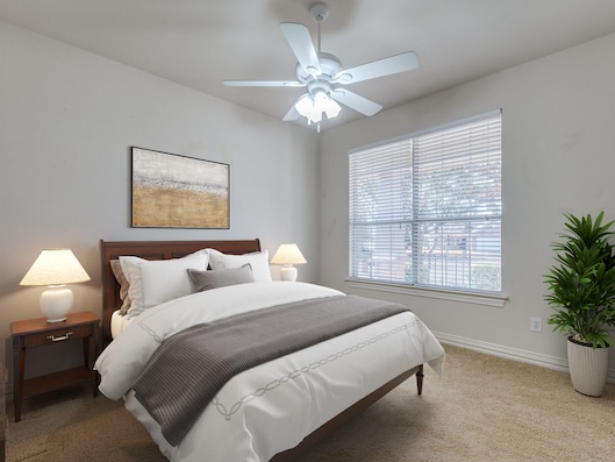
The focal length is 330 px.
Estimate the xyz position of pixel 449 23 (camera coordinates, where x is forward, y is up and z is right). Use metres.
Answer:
(2.55, 1.56, 1.07)

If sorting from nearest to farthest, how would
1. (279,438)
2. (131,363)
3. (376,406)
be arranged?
(279,438) < (131,363) < (376,406)

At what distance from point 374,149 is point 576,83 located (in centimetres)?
205

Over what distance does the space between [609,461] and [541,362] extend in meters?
1.33

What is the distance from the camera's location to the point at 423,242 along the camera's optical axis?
388 centimetres

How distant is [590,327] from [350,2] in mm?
2953

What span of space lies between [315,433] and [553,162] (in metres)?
3.05

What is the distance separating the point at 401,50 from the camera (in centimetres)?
289

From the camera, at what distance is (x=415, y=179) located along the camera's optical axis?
3.96 metres

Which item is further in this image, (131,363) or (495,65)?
(495,65)

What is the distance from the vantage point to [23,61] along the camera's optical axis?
2548 mm

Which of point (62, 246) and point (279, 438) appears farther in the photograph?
point (62, 246)

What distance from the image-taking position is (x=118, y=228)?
3017 mm

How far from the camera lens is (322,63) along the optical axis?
230cm

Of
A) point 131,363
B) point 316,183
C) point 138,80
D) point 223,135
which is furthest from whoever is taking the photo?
point 316,183

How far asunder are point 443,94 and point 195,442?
3.86 meters

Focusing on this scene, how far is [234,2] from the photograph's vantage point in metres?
2.29

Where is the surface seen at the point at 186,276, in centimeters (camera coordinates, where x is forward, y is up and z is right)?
(273, -38, -101)

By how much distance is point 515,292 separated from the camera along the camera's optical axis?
10.5 ft

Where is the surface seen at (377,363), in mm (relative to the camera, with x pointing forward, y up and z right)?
(1897, -767, 401)

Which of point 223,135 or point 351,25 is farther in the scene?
point 223,135

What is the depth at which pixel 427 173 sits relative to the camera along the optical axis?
385cm

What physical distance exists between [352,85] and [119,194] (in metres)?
2.57
